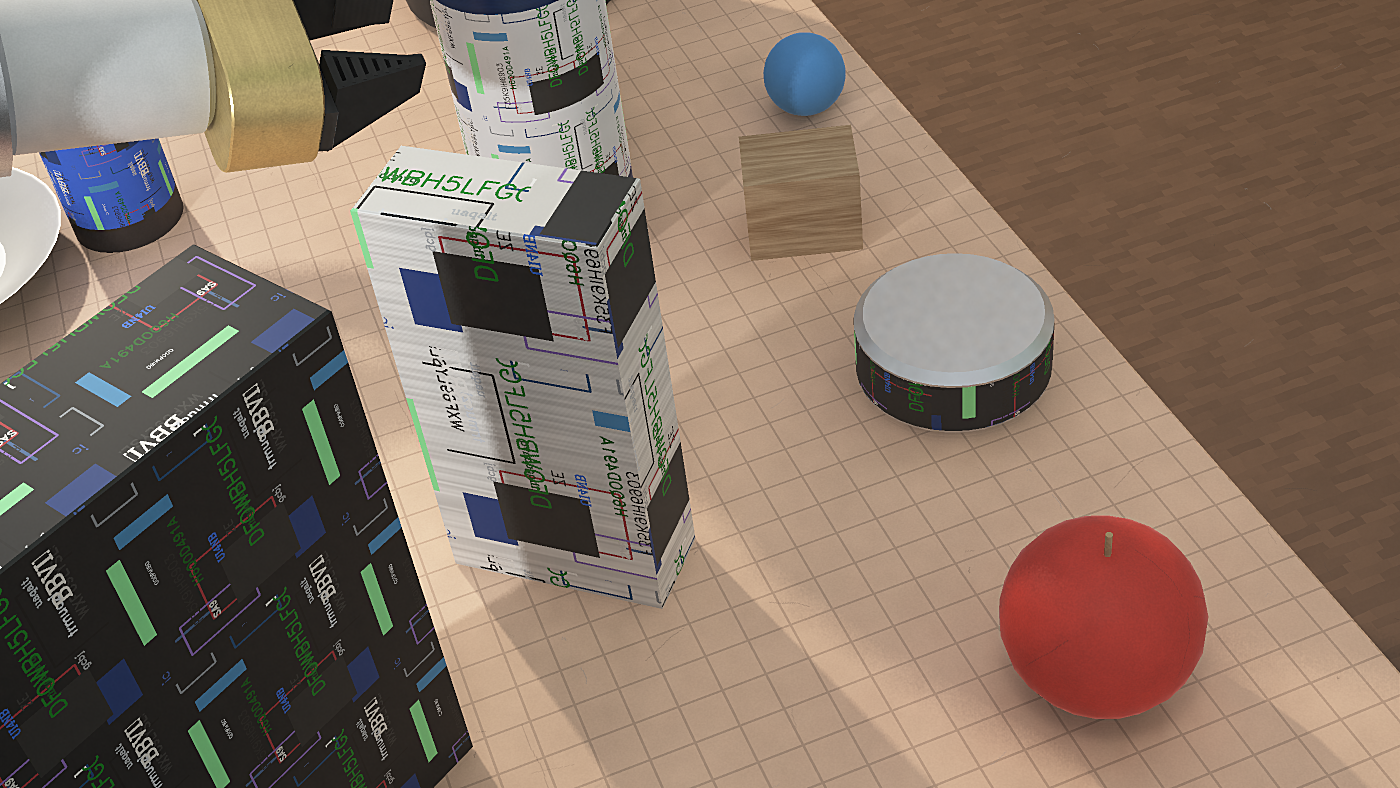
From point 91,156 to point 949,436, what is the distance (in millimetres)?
440

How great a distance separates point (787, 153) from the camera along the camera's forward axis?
0.824 m

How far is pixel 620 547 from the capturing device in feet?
2.196

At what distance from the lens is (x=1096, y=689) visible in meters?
0.595

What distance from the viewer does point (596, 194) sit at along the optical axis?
0.583m

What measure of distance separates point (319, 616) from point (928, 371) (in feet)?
0.936

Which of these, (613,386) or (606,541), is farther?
(606,541)

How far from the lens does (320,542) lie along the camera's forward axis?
0.536 m

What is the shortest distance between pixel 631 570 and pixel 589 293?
14.2cm

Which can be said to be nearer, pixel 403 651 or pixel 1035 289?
pixel 403 651

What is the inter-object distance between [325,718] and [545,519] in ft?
0.439

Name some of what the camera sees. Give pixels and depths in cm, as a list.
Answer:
- block (801, 192): 81.2 cm
- box (533, 367): 61.4 cm

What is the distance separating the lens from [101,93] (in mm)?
627

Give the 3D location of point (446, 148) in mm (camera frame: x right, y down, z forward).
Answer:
(-135, -131, 933)

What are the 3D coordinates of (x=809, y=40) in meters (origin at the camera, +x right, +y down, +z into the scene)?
(0.056, -0.181, 0.896)

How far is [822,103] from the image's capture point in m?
0.902

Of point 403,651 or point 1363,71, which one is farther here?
point 1363,71

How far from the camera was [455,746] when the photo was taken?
2.098ft
